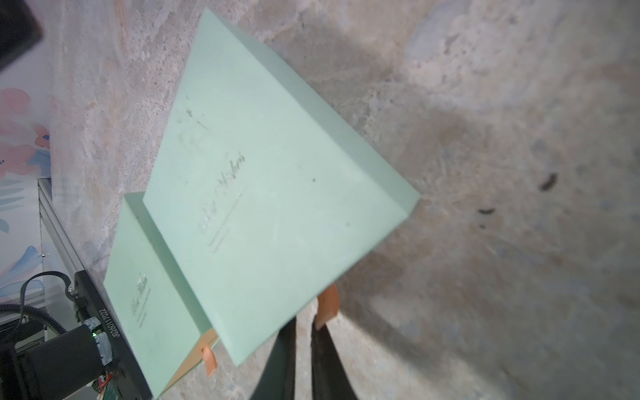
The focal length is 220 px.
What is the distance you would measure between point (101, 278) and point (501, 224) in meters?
0.39

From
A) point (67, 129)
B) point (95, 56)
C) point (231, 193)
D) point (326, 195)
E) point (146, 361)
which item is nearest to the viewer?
point (326, 195)

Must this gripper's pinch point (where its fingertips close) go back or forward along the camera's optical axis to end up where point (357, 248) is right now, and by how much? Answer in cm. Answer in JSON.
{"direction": "back", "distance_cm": 3.5}

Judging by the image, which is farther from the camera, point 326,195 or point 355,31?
point 355,31

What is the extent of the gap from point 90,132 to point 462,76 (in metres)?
0.33

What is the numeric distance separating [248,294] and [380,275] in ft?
0.17

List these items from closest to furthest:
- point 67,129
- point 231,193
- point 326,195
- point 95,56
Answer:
point 326,195 < point 231,193 < point 95,56 < point 67,129

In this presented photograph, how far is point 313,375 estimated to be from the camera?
7.5cm

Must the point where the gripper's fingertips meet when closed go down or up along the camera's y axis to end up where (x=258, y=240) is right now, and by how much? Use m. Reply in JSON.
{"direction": "up", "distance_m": 0.037}

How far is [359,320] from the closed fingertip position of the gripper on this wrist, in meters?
0.02

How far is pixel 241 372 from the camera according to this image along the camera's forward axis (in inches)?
6.01

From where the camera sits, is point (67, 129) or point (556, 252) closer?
point (556, 252)

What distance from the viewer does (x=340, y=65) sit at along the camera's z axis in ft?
0.30

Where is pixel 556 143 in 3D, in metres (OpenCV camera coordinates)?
(0.070, -0.015, 0.062)

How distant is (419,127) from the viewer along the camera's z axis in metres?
0.08

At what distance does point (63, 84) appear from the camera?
0.879ft

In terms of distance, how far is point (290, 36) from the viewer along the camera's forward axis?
101 millimetres

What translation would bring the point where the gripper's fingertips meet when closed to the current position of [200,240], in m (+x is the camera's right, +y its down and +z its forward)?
(-0.048, -0.034, 0.004)

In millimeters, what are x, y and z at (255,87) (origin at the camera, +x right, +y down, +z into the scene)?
(-17, -35, 76)

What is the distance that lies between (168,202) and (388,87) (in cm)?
11.0

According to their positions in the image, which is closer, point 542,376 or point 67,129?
point 542,376

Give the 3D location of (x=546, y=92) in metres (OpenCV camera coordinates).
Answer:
(0.067, -0.028, 0.062)

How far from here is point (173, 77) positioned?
0.496 feet

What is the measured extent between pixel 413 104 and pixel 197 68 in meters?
0.08

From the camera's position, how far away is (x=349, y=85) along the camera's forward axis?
0.296 ft

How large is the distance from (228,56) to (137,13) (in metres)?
0.15

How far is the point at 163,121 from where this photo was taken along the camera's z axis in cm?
16.3
